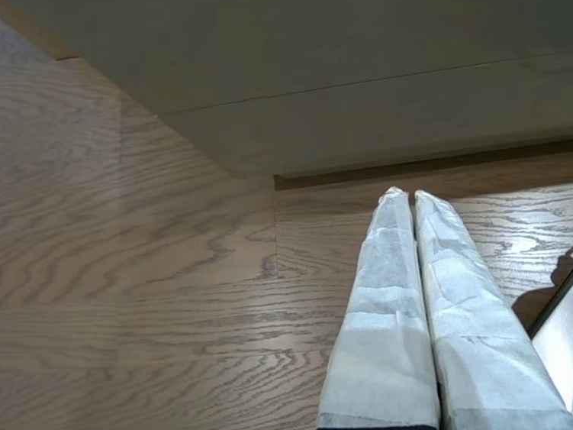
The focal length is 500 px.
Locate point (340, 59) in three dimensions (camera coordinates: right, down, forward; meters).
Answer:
(0.058, -0.157, 0.507)

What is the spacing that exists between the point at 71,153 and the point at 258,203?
41.8cm

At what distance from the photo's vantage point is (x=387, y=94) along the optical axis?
577 millimetres

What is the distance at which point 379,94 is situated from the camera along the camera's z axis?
0.578m

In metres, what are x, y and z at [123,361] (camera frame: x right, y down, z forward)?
(-0.292, 0.271, 0.957)

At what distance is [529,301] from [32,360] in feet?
3.023

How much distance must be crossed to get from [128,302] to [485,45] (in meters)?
0.776

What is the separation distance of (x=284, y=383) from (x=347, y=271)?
0.226 m

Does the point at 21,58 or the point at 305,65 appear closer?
the point at 305,65

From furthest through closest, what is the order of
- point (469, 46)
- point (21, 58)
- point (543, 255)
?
point (21, 58) > point (543, 255) > point (469, 46)

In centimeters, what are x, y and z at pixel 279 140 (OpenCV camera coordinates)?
(-0.5, -10.2, 69.9)

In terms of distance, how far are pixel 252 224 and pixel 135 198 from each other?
0.248 m

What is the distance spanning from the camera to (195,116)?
62.1 cm

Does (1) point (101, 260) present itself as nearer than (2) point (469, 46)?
No

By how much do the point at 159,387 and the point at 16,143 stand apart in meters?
0.603

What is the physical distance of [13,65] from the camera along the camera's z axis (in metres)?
1.195

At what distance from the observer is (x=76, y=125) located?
3.633 ft

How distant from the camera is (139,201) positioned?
1024 mm

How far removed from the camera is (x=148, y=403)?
926 mm

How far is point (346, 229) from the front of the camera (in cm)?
89.6

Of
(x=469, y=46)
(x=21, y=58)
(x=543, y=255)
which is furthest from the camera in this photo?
(x=21, y=58)

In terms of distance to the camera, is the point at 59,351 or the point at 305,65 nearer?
the point at 305,65

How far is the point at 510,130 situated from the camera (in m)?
0.689
